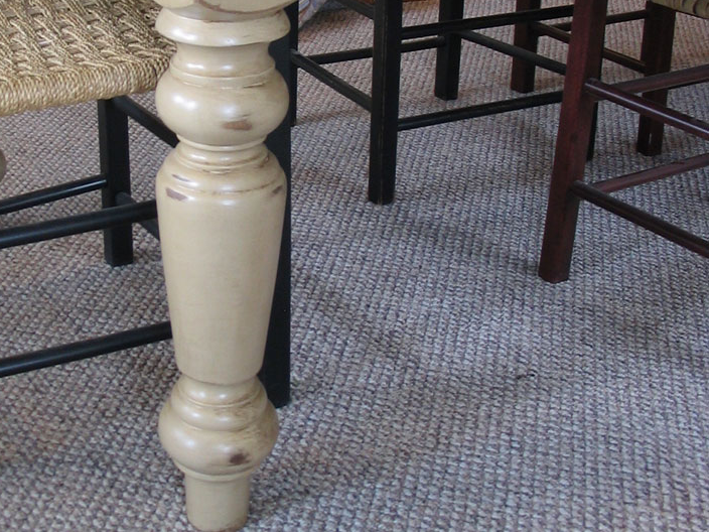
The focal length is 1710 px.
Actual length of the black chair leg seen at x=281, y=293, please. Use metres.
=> Roughly 0.49 m.
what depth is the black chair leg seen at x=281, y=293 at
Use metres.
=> Roughly 2.09 m.
